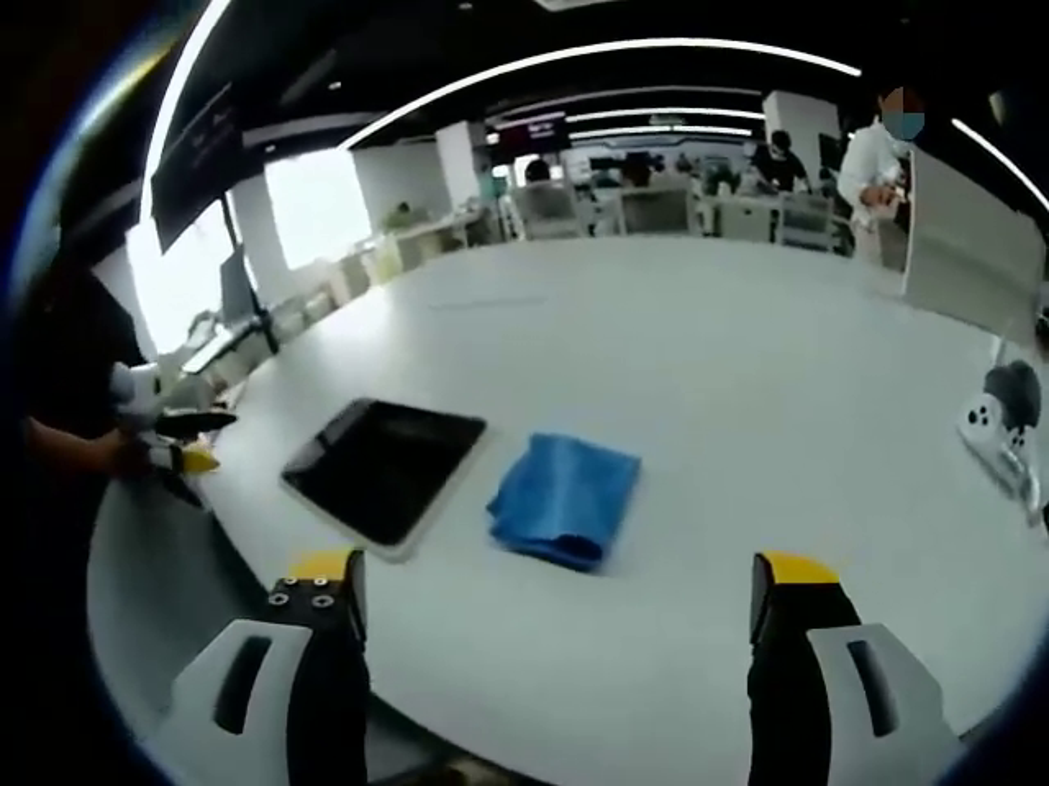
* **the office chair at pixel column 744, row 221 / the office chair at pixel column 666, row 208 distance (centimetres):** 106
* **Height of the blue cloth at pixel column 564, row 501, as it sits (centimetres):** 3
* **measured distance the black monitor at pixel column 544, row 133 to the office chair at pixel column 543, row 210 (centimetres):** 102
